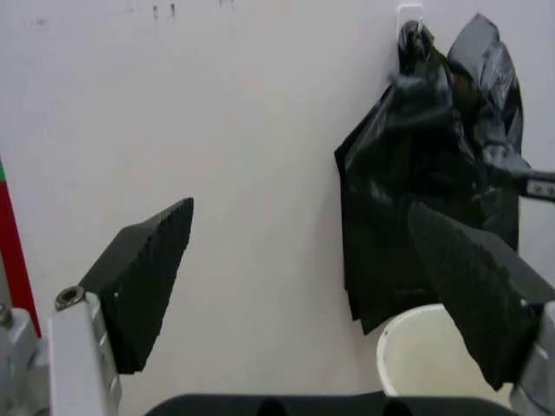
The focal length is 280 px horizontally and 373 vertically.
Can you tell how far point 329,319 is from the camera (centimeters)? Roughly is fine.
60 cm
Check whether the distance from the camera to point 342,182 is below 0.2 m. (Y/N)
N
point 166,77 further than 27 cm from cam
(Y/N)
Y
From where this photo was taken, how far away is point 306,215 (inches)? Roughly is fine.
22 in
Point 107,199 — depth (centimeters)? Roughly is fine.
53 cm
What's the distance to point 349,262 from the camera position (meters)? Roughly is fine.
0.53 m
